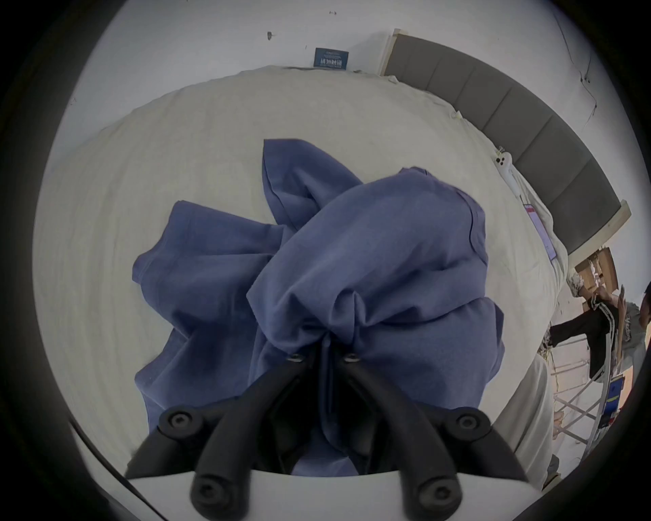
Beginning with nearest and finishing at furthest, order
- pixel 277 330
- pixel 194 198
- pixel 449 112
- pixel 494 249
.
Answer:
pixel 277 330 → pixel 194 198 → pixel 494 249 → pixel 449 112

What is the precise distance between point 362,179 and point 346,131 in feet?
0.38

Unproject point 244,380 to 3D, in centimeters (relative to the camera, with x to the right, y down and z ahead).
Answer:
(-5.4, 7.9, 10.4)

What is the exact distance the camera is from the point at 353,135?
0.25 meters

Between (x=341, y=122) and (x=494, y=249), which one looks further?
(x=341, y=122)

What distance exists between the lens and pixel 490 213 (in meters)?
0.24

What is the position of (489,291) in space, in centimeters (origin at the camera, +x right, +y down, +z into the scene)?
(19.8, 3.7, 17.7)

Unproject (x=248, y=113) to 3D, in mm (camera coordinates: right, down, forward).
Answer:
(-130, -248, 243)

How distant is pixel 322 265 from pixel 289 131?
0.739 feet

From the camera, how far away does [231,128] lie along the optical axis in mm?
217

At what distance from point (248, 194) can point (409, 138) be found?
297 mm

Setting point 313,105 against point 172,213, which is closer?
point 172,213

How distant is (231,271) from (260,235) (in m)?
0.04

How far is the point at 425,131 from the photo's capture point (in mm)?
314

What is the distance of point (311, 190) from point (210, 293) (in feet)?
0.39

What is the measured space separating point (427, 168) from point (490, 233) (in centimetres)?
14.3

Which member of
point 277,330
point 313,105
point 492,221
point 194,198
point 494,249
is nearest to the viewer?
point 277,330

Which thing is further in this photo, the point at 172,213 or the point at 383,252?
the point at 172,213

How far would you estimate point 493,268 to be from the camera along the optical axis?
0.19 meters

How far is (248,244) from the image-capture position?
0.14 metres

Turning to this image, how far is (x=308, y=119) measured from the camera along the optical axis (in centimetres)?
25.1

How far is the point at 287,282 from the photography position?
0.10 meters

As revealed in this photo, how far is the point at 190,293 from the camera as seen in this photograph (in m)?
0.11
